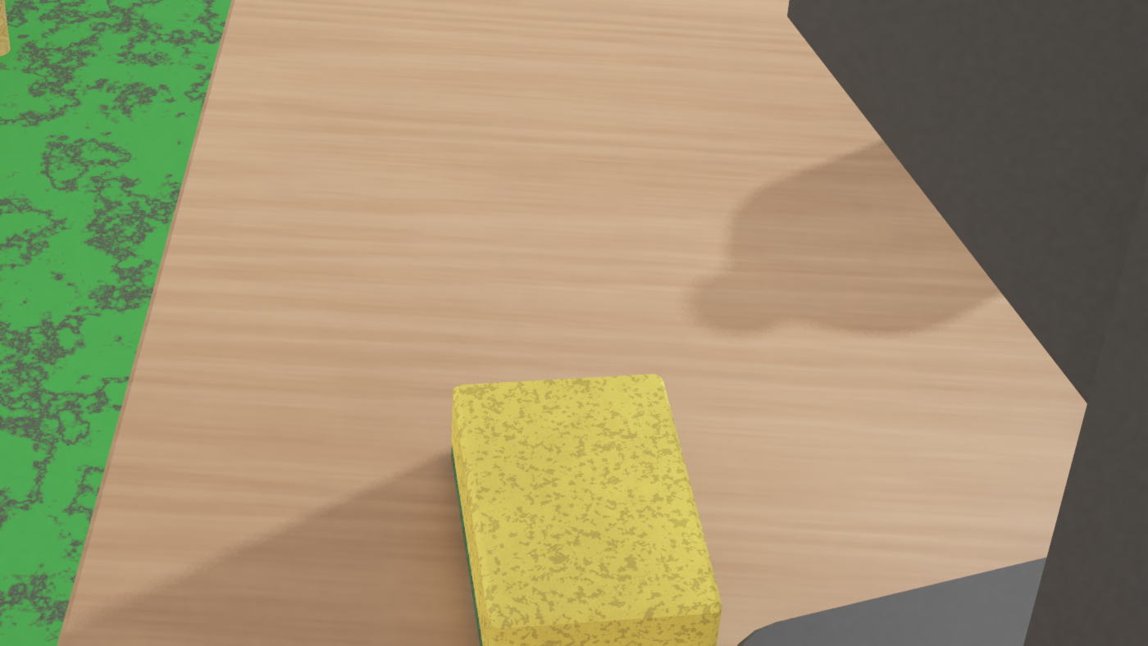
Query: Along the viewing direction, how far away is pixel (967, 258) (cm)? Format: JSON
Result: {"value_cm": 88.1}
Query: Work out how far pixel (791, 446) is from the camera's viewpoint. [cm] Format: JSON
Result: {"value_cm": 79.5}
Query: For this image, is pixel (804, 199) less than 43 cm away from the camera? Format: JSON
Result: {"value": false}
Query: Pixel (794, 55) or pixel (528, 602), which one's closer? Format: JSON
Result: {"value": "pixel (528, 602)"}
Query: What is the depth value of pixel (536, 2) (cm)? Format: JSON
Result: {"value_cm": 100.3}
